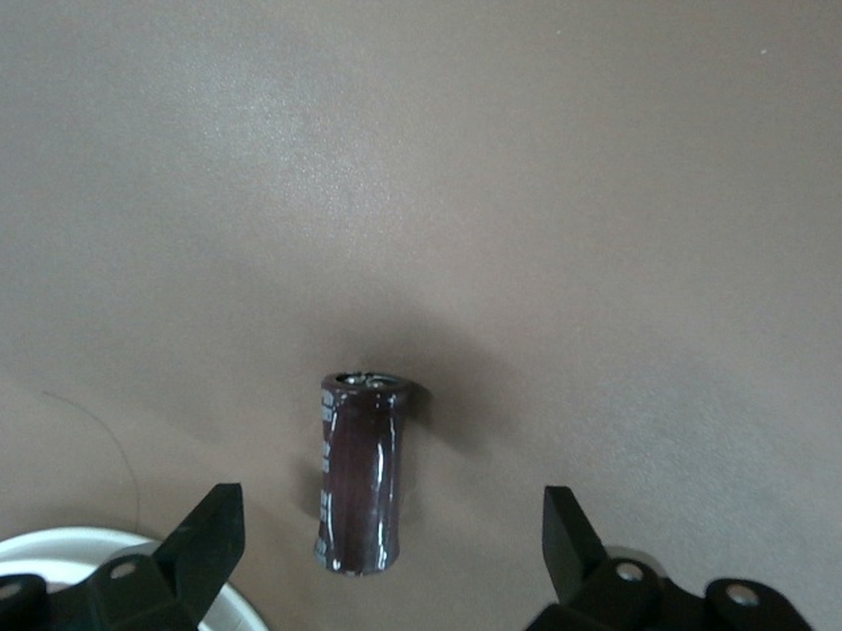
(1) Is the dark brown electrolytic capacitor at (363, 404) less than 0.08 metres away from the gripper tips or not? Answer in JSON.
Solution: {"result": true}
